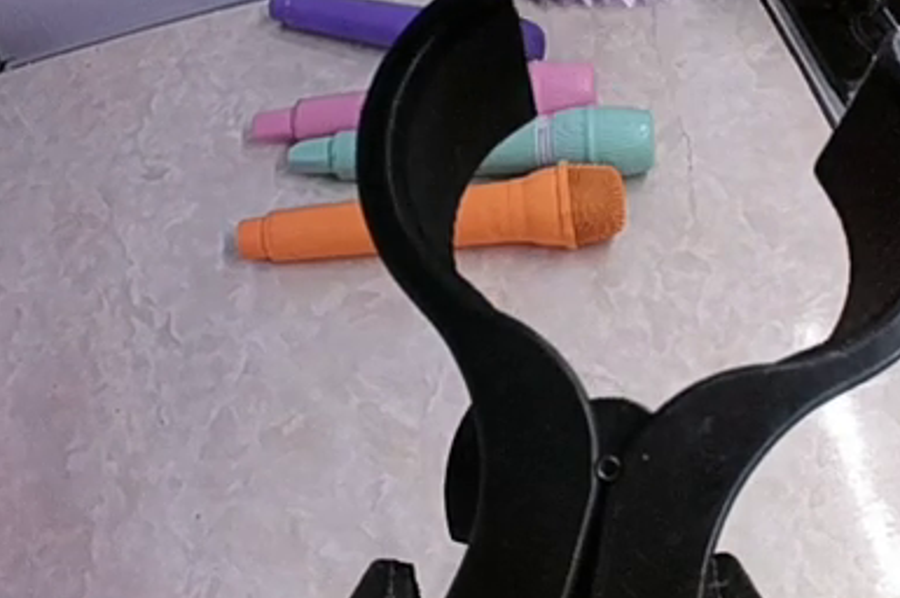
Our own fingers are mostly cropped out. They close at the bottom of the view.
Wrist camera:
how much left or right till im lined up with the teal microphone at (x=592, y=136)
Answer in millimetres. Roughly is fine.

Maybe 32 millimeters to the right.

